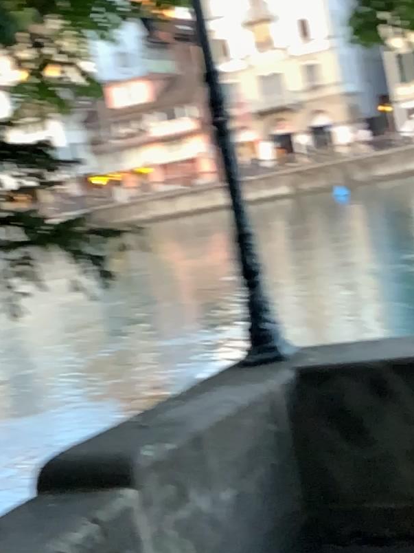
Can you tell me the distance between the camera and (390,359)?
4296mm

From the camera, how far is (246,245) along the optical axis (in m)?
4.72

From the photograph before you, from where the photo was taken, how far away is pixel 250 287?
15.5ft

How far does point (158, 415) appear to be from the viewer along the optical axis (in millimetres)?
3944

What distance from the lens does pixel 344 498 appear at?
14.6ft

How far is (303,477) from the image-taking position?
14.8ft
